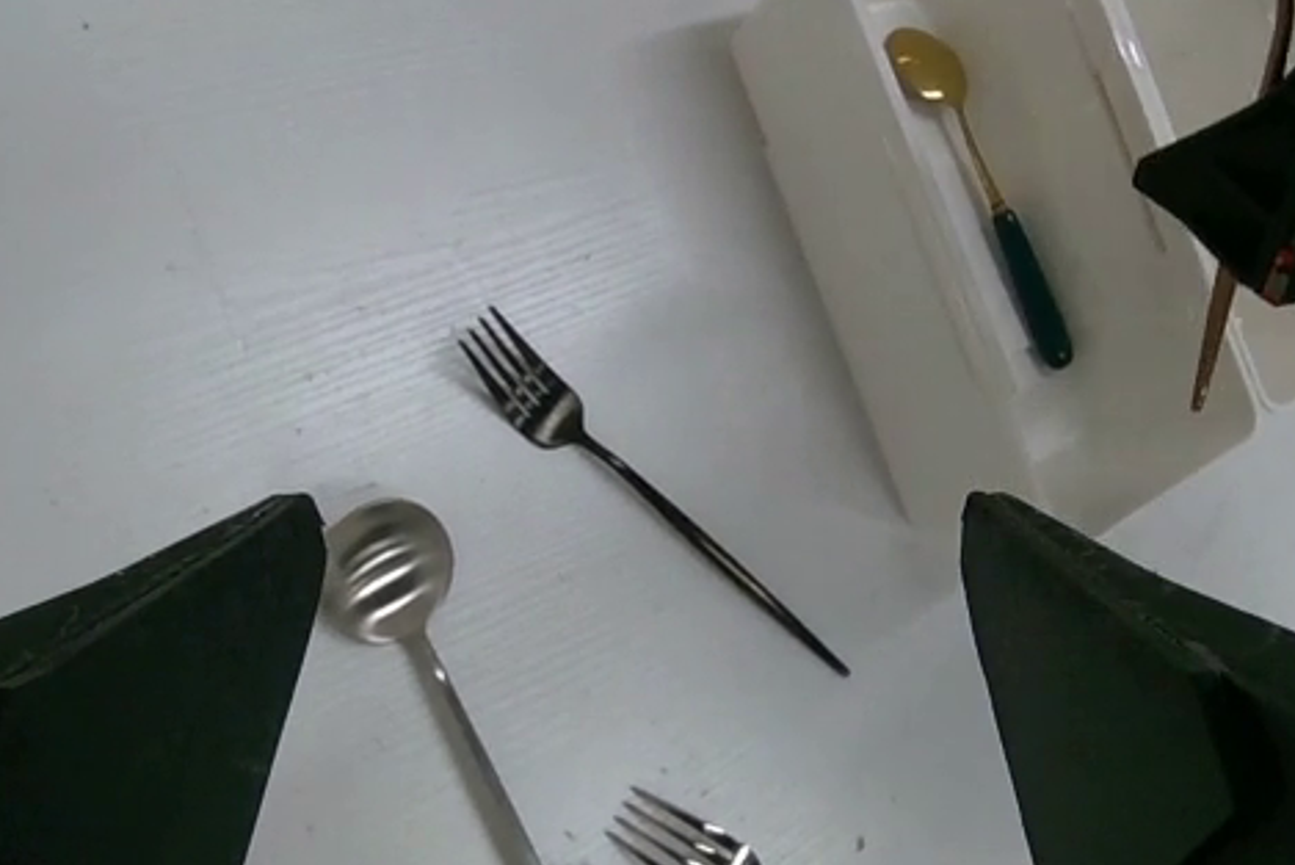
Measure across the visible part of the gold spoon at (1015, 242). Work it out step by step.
True span ≈ 17.9 cm
Opposite edges: (909, 29), (1073, 358)
Apparent span = √((1073 - 909)² + (358 - 29)²) = 368 px
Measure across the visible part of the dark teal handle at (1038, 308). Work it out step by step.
True span ≈ 8.2 cm
Opposite edges: (997, 211), (1064, 366)
Apparent span = √((1064 - 997)² + (366 - 211)²) = 169 px
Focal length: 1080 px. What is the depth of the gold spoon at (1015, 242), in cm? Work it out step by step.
Depth = focal length × true span / apparent span = 1080 × 17.9 / 368 = 52.5 cm
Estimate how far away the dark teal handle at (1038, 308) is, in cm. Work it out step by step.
Depth = focal length × true span / apparent span = 1080 × 8.2 / 169 = 52.4 cm
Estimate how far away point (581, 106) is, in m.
0.445
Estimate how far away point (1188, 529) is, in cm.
57.2
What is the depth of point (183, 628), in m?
0.109
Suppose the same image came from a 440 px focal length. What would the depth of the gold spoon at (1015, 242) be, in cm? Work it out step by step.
Depth = focal length × true span / apparent span = 440 × 17.9 / 368 = 21.4 cm
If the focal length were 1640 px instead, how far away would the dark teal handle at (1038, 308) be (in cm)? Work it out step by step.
Depth = focal length × true span / apparent span = 1640 × 8.2 / 169 = 79.6 cm
